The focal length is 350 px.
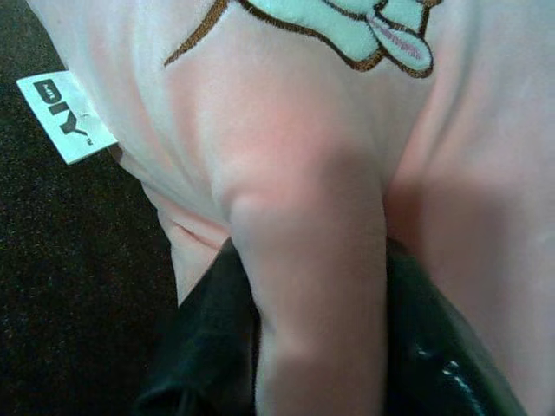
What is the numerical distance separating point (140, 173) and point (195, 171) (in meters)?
0.055

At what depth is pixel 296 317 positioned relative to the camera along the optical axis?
62mm

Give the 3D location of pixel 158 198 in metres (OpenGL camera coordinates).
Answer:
(-0.044, 0.003, -0.126)

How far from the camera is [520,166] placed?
0.099m

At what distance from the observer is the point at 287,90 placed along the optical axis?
0.067m

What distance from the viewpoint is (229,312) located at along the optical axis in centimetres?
6.1

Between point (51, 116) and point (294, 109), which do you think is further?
point (51, 116)

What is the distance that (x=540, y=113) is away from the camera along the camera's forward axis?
9.9 centimetres

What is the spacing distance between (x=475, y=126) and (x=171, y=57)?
80mm

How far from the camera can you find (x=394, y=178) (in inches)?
3.67

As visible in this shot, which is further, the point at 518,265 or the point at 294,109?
the point at 518,265

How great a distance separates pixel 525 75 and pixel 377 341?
0.087 meters

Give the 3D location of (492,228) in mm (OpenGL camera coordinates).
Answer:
(60, -6, -100)

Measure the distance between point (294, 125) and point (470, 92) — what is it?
59mm

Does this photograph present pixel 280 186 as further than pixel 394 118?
No

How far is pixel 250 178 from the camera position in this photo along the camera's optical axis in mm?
66

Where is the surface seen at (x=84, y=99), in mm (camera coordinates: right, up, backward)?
(-61, 34, -109)

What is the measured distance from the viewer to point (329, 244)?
6.2cm

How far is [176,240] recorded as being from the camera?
12.5 cm

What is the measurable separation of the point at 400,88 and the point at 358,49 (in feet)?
0.051

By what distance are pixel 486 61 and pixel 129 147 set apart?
4.07 inches
